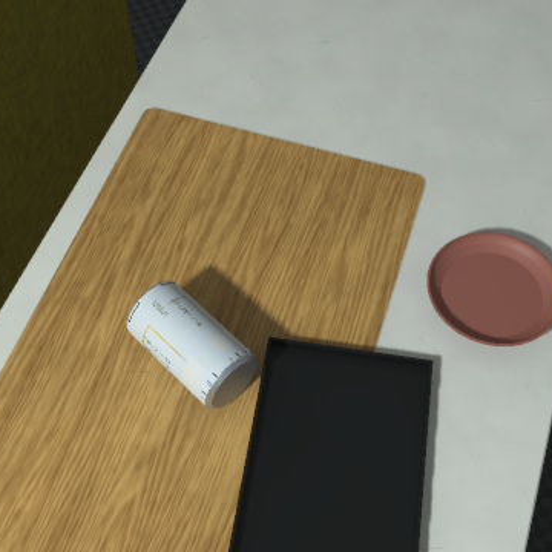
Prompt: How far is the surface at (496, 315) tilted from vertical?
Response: around 90°

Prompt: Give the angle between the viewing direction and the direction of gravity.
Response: around 33°

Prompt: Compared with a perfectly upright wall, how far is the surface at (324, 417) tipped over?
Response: around 90°

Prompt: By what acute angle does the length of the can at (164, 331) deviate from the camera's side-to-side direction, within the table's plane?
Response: around 45°

